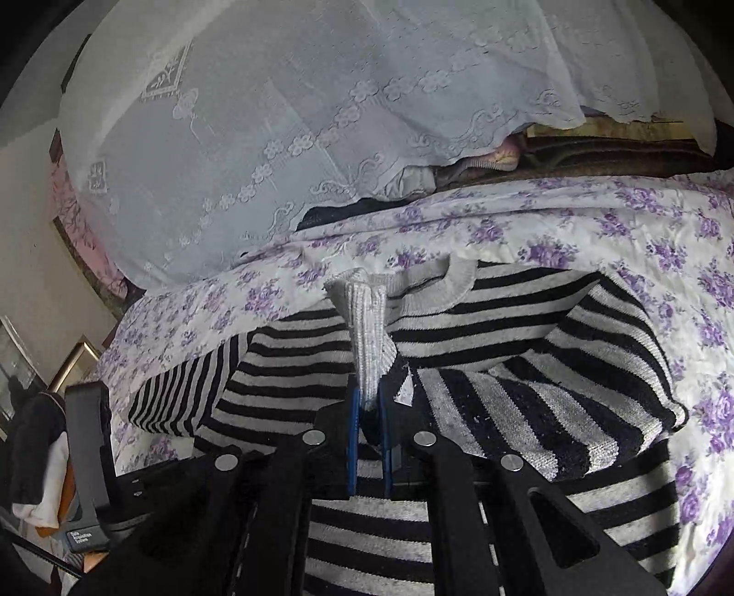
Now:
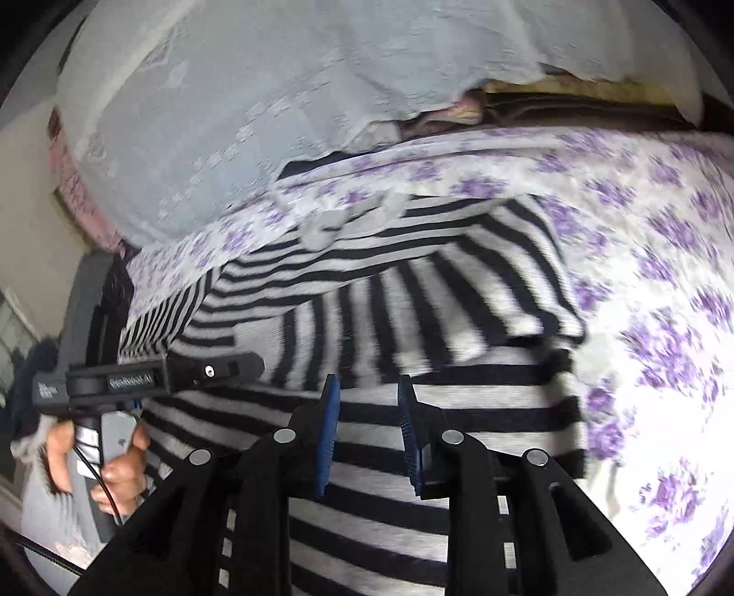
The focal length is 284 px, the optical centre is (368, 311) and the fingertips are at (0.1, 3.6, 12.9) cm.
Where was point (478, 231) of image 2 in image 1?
[584, 314]
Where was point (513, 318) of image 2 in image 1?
[645, 424]
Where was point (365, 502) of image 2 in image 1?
out of view
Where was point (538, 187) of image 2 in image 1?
[607, 253]
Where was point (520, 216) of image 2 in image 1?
[620, 297]
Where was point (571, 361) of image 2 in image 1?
[667, 448]
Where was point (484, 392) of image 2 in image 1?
[602, 494]
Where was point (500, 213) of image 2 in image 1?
[599, 294]
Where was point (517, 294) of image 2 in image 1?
[644, 394]
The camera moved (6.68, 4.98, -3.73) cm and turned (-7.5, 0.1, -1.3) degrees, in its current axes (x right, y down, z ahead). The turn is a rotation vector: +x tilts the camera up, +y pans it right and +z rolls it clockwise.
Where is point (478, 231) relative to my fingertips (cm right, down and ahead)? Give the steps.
In image 1: (584, 314)
Lens distortion: too large to triangulate
Depth by eye ≈ 21.7 cm
Right of the camera ≈ 9.2 cm
Down from the camera ≈ -6.7 cm
Offset = (right, down, depth) - fingertips = (9.2, -6.7, 21.7) - (0.1, 3.6, 12.9) = (9.1, -10.3, 8.8) cm
Between the fingers? no
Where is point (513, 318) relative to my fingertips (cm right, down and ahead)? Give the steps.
In image 1: (645, 424)
Lens distortion: too large to triangulate
Depth by eye ≈ 13.2 cm
Right of the camera ≈ 7.4 cm
Down from the camera ≈ 0.3 cm
Offset = (right, down, depth) - fingertips = (7.4, 0.3, 13.2) - (0.1, 3.6, 12.9) = (7.3, -3.3, 0.3) cm
Between the fingers? no
